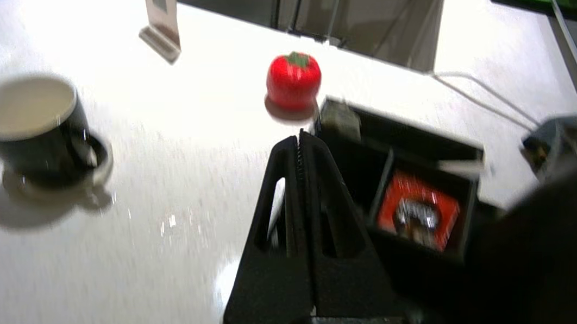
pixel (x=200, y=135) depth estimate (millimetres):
407
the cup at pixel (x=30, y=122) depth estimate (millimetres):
312
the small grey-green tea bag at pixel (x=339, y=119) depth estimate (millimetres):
347
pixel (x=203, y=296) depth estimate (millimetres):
291
